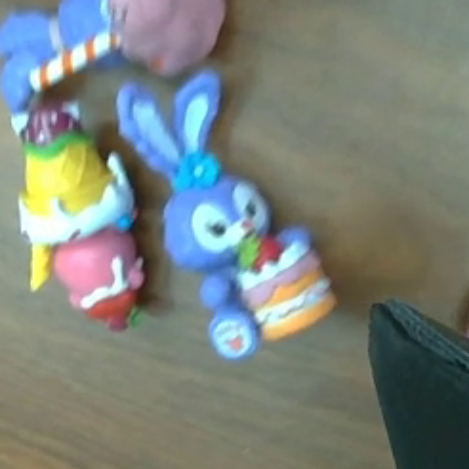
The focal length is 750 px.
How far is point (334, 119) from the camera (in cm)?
25.0
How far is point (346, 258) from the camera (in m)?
0.254
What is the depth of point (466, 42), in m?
0.235
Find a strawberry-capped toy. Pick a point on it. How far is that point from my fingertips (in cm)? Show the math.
Where the fingertips would meet: pixel (156, 313), depth: about 14.9 cm
Strawberry-capped toy: pixel (79, 193), depth: about 24.5 cm
Forward = object depth - fingertip depth = 24.5 - 14.9 = 9.6 cm
Right of the fingertips: about -2.6 cm
Down from the fingertips: about -2.8 cm
Distance = sqrt(forward^2 + right^2 + down^2) = sqrt(9.6^2 + (-2.6)^2 + (-2.8)^2) = 10.3 cm
